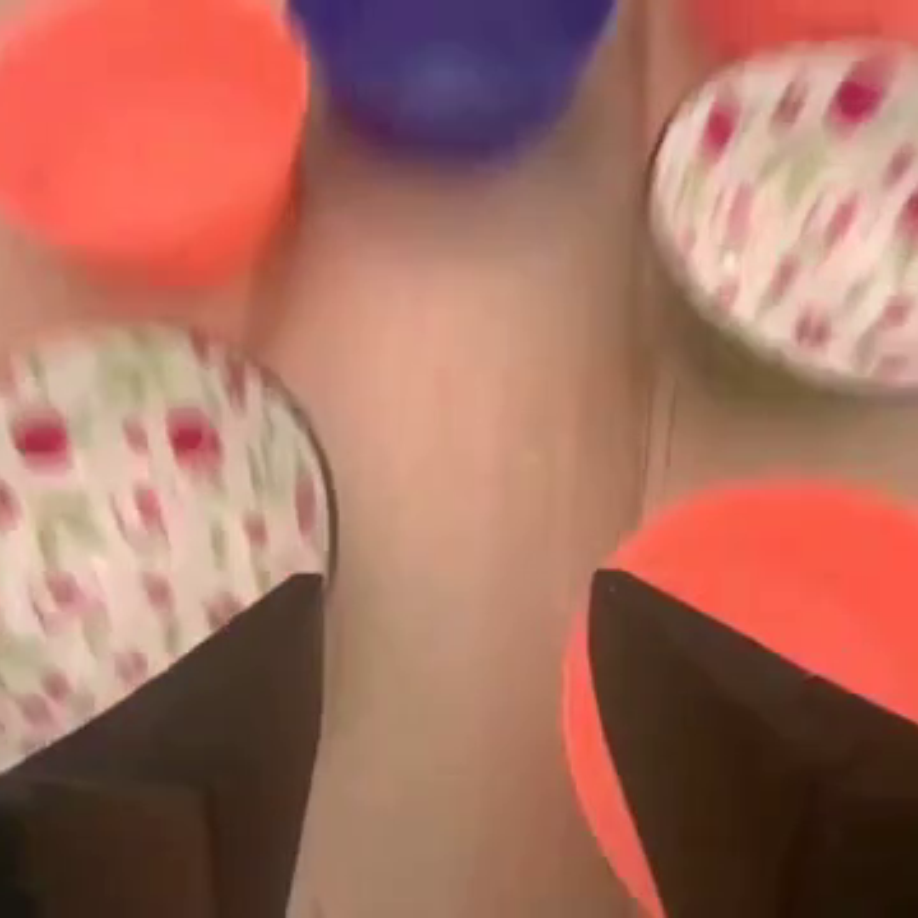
Panning which way, right or left, would bring the white red-patterned bowl at (870, 202) through the centre of the view before it exits? right
Is the white red-patterned bowl at (870, 202) farther from the left or right edge of the photo? left
